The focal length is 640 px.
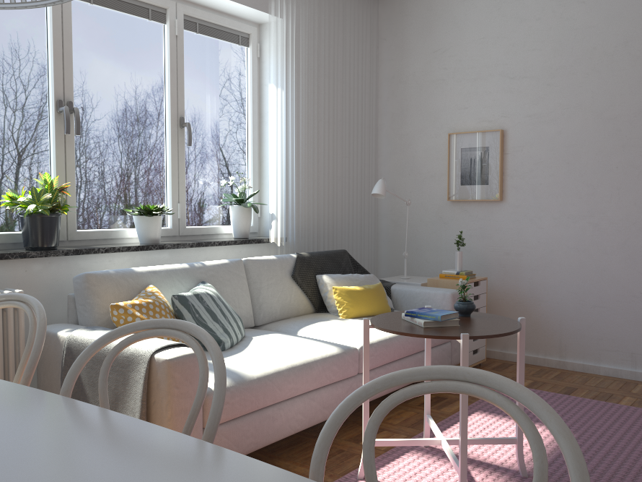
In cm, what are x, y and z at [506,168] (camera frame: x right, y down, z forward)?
(138, -54, 474)

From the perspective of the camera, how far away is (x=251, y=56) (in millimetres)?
4526

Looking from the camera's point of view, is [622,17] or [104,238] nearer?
[104,238]

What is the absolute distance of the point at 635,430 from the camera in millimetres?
3247

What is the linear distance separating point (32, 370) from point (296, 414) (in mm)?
1589

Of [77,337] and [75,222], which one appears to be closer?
[77,337]

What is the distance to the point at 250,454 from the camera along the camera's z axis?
117 inches

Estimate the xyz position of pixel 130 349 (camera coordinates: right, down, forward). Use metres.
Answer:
(-0.73, 0.42, 2.48)

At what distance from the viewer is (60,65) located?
3.41 m

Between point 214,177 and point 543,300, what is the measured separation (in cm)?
250

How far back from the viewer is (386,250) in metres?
5.42

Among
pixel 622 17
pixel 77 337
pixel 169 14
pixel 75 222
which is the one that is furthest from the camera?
pixel 622 17

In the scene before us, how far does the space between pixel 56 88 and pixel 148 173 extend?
74 centimetres

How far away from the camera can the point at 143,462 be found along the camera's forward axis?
0.94 metres

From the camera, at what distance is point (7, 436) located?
105 cm

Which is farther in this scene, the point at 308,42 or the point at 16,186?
the point at 308,42

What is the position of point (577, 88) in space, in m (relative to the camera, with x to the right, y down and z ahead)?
(1.77, -1.05, 4.40)

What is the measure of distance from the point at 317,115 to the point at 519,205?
1619 millimetres

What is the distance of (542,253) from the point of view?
4.60 metres

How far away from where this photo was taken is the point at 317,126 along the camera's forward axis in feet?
15.2

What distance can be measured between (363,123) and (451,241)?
3.82 ft

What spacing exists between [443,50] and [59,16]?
2.86m

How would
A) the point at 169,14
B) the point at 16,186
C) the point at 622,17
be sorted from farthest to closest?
the point at 622,17, the point at 169,14, the point at 16,186
